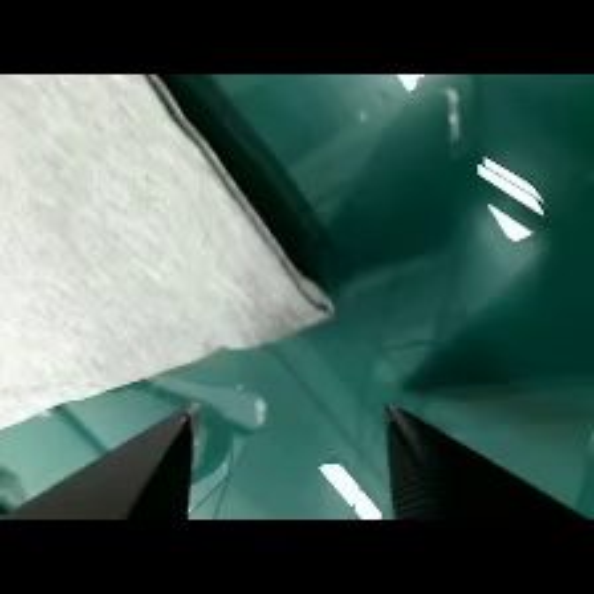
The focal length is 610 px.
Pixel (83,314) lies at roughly 22 centimeters from the camera.
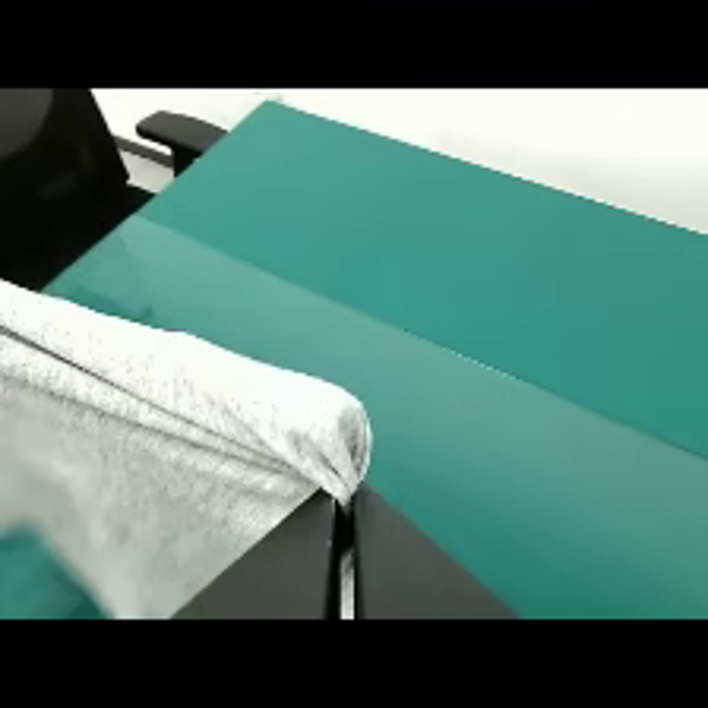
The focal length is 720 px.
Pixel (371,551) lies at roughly 13 centimeters from the camera.
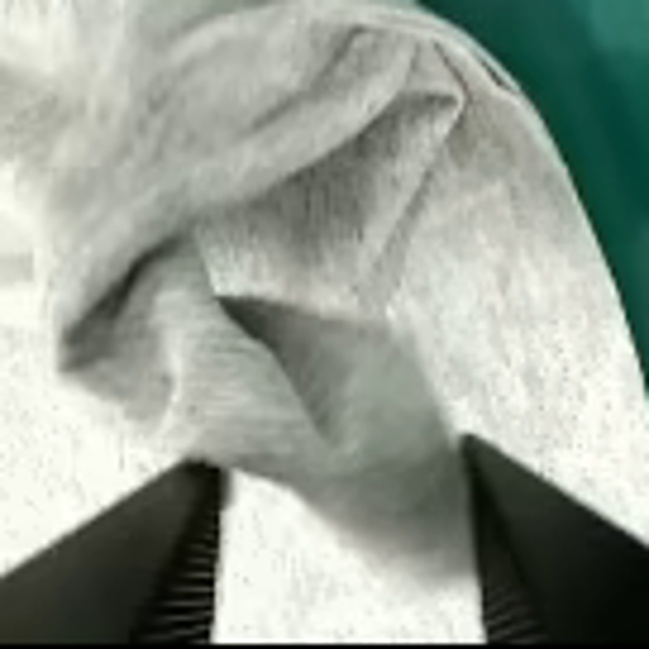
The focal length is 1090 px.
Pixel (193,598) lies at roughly 14 centimeters from the camera.
